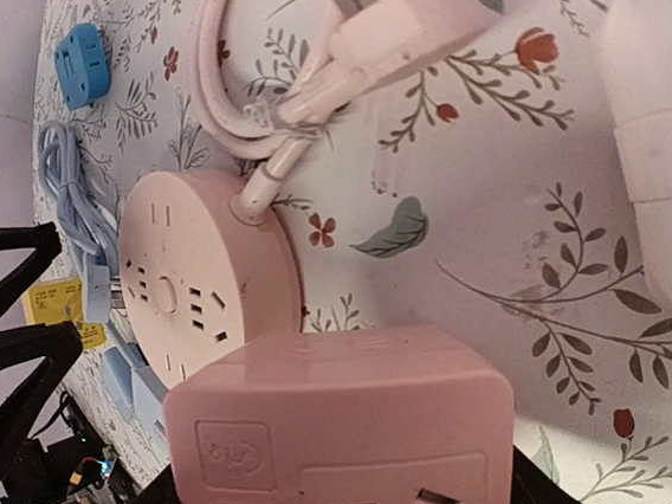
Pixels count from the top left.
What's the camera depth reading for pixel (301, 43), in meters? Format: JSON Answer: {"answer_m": 0.130}
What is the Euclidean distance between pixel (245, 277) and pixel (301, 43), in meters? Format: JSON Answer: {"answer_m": 0.084}
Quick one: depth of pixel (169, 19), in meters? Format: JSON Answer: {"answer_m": 0.179}
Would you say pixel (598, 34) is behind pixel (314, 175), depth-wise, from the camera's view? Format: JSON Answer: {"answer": false}
